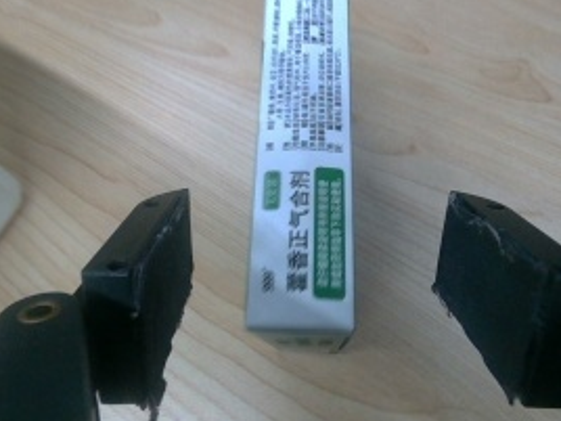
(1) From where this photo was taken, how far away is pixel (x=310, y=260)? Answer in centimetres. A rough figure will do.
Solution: Approx. 12 cm
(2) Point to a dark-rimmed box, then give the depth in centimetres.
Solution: I don't see the dark-rimmed box anywhere in the frame.
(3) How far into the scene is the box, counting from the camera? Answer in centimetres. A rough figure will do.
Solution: Approx. 13 cm
